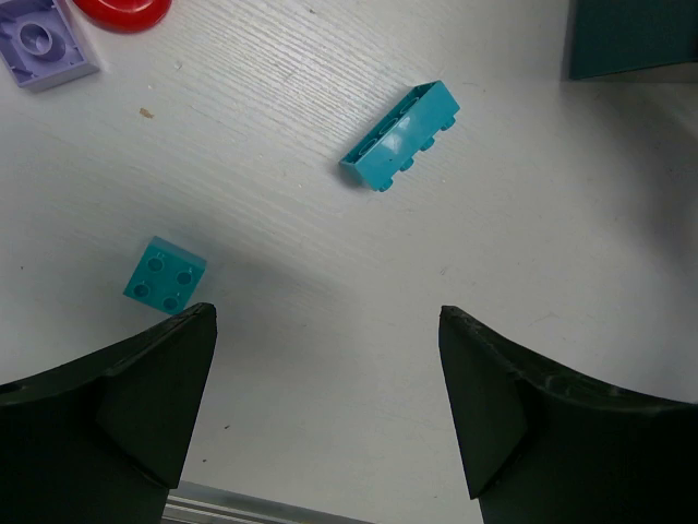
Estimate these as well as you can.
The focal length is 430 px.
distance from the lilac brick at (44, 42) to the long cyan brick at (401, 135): 0.17 m
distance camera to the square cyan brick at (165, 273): 0.22 m
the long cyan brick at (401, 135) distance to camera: 0.22 m
